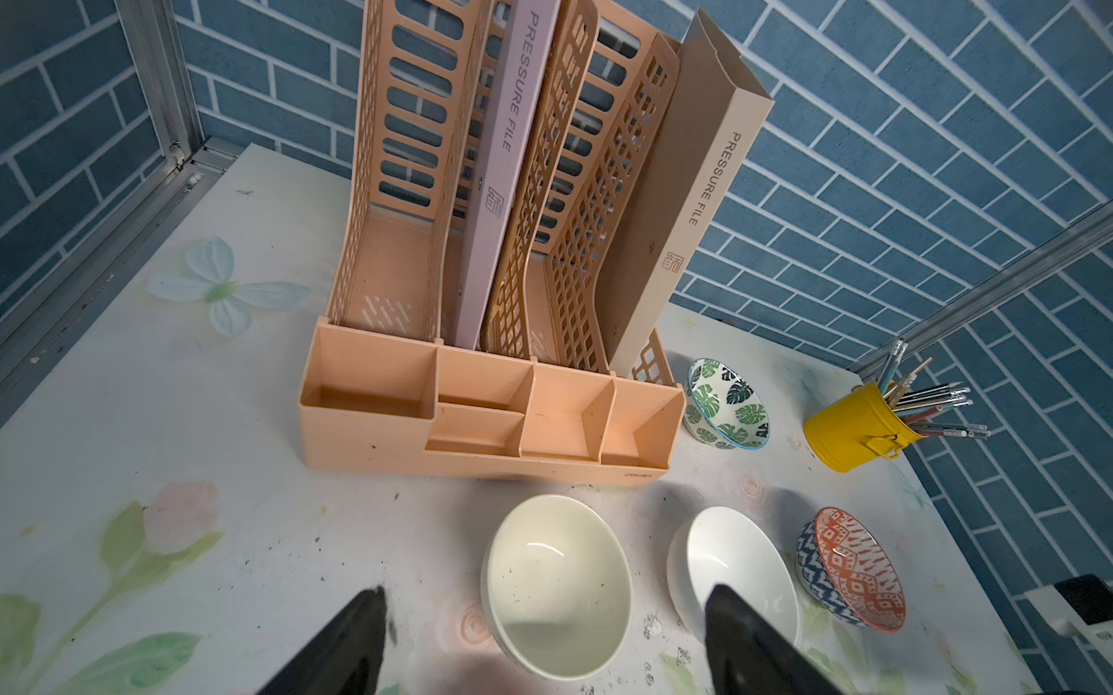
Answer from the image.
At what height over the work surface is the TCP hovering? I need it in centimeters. Roughly 23.7 centimetres
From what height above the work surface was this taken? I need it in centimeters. Roughly 33.4 centimetres
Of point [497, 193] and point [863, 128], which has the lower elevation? Point [497, 193]
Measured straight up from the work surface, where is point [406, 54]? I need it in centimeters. Roughly 16.7 centimetres
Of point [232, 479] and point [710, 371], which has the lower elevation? Point [232, 479]
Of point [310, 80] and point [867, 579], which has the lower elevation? Point [867, 579]
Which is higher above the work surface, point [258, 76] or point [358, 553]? Point [258, 76]
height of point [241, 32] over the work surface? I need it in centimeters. Roughly 9.6 centimetres
